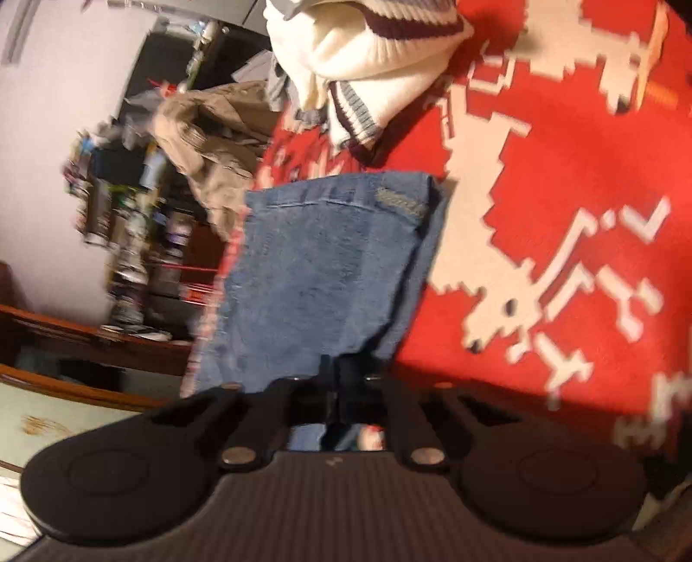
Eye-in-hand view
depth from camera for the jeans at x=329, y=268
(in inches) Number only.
7.4
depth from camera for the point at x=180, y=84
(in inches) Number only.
50.9
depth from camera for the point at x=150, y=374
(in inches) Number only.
114.0
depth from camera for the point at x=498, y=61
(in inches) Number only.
4.2
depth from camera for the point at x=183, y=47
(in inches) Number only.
52.3
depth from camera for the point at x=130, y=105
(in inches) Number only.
49.7
